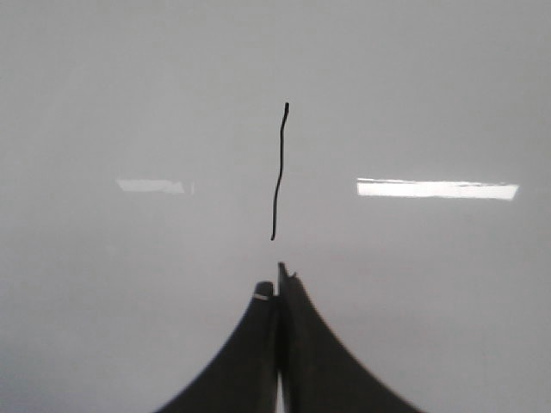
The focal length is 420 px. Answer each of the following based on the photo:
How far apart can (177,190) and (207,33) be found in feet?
0.542

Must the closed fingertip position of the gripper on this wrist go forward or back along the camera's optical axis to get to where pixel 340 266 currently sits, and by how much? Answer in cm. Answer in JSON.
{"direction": "forward", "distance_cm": 27.1}

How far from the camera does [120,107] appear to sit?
18.03 inches

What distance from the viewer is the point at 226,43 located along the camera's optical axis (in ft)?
1.429

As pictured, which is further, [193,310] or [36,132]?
[36,132]

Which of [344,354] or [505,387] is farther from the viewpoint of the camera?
[505,387]

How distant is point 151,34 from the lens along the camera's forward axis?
1.498ft

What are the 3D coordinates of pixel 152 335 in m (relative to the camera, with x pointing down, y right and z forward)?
(0.141, -0.122, 0.432)

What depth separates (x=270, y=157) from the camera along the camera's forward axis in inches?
16.27

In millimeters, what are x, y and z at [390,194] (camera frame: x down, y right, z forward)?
(-2, 106, 382)

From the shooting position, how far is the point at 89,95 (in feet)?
1.539

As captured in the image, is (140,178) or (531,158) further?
(140,178)

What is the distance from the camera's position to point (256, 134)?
419 millimetres

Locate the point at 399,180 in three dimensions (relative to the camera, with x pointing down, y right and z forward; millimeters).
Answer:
(-15, 114, 381)

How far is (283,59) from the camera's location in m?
0.419

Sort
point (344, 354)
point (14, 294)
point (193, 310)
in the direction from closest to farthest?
point (344, 354) < point (193, 310) < point (14, 294)

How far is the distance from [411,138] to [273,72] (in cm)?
14.7

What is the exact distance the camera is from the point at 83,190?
18.23 inches

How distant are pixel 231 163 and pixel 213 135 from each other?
0.034m

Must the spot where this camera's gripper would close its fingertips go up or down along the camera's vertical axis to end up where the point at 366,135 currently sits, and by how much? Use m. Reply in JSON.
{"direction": "up", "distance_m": 0.088}

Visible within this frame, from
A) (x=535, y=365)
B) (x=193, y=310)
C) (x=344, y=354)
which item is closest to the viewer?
(x=344, y=354)

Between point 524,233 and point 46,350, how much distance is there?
0.487 metres

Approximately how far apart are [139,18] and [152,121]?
4.57 inches

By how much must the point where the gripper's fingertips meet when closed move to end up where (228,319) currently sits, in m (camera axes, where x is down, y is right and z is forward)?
(0.087, -0.046, 0.295)

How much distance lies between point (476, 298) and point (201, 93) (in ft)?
1.050

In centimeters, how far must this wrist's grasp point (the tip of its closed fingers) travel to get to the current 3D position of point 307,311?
2.4

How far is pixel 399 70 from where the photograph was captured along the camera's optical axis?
0.392 m
